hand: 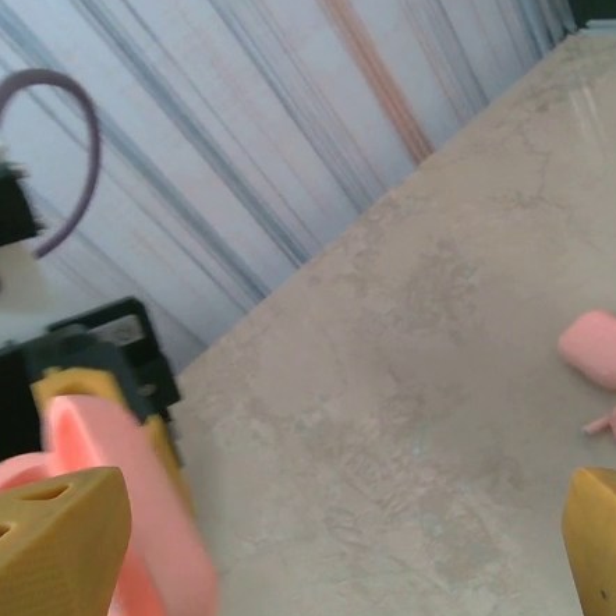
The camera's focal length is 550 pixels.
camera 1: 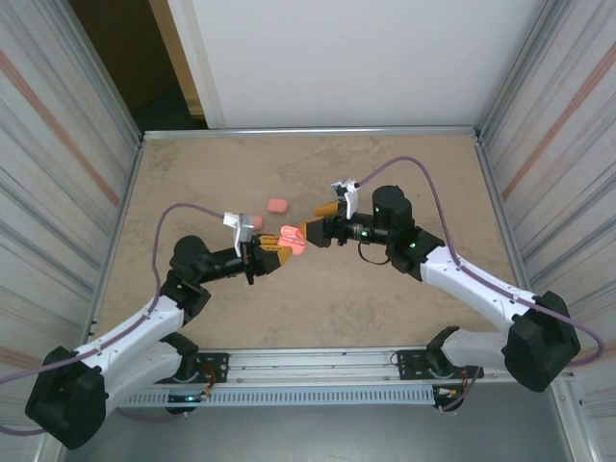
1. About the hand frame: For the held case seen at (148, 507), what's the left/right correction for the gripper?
3.8 cm to the left
